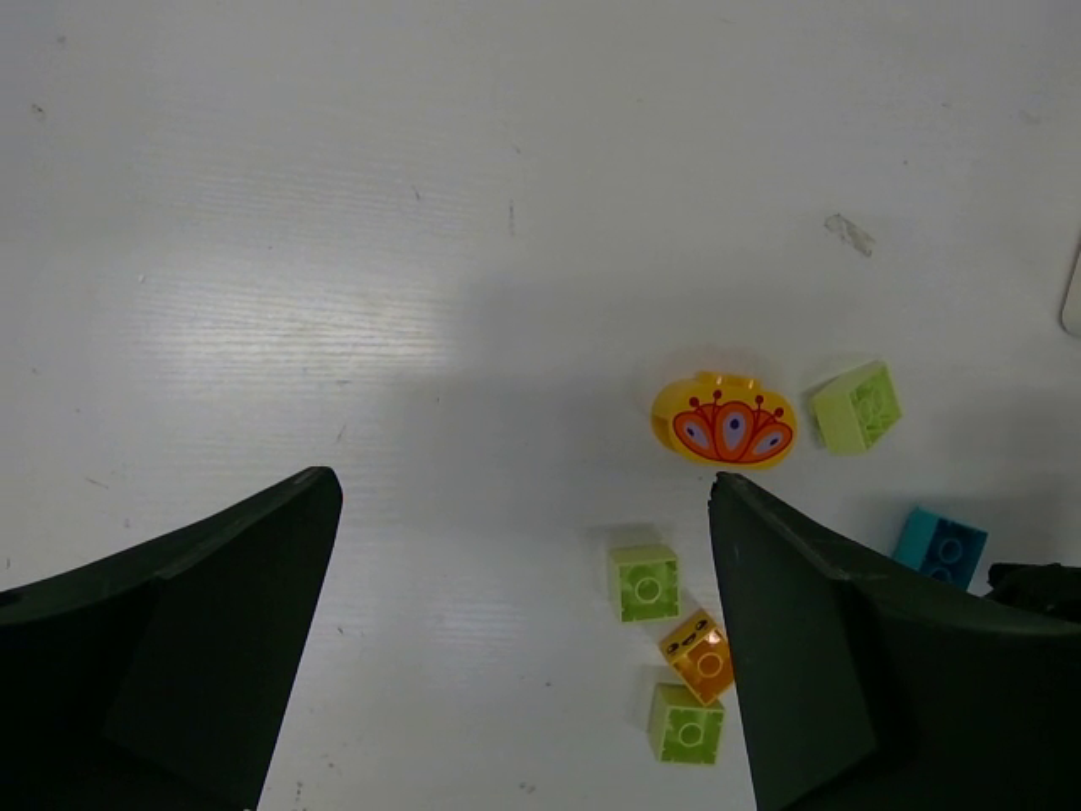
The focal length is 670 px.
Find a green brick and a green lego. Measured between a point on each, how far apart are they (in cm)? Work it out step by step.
Green brick: at (644, 573), depth ≈ 32.7 cm
Green lego: at (684, 727), depth ≈ 33.5 cm
Gap across the image ≈ 8.3 cm
Depth gap = 33.5 - 32.7 = 0.8 cm
Straight-line distance = √(gap across the image² + depth gap²) = √(8.3² + 0.8²) = 8.3 cm
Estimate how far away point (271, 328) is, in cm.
31.1
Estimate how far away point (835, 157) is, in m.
0.33
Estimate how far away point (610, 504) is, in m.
0.34
